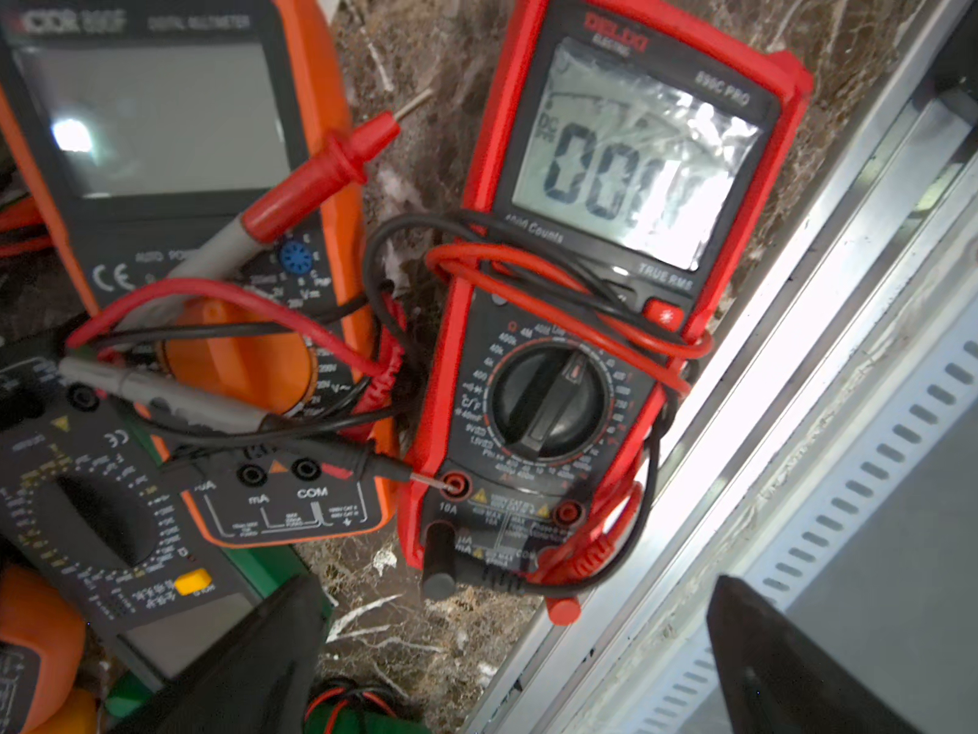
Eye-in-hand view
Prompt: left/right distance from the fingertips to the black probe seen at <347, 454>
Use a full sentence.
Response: To line the gripper up with the black probe seen at <347, 454>, it needs to move 5.2 centimetres to the left.

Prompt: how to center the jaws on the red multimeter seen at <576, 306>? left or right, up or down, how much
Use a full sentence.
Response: Lining the jaws up with the red multimeter seen at <576, 306> requires a translation of 1.7 centimetres to the right and 5.1 centimetres up.

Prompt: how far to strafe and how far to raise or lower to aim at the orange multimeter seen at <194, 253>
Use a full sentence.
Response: For the TCP to aim directly at the orange multimeter seen at <194, 253>, the required in-plane correction is 8.3 centimetres to the left and 6.4 centimetres up.

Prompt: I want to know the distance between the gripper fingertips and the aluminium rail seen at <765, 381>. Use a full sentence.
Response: Measured at the fingertips, my distance to the aluminium rail seen at <765, 381> is 15.5 centimetres.

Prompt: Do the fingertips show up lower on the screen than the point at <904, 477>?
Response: Yes.

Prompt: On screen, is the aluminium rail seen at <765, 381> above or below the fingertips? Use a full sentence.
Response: In the photo, the aluminium rail seen at <765, 381> is above the fingertips.

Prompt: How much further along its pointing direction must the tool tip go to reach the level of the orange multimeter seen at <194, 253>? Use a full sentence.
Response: The remaining forward travel before the fingers are even with the orange multimeter seen at <194, 253> is 4.6 centimetres.

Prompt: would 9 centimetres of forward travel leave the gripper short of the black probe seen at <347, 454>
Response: no

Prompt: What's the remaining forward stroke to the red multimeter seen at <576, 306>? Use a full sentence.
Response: Looking down the gripper's axis, the fingertips are behind the red multimeter seen at <576, 306> by 4.6 centimetres.

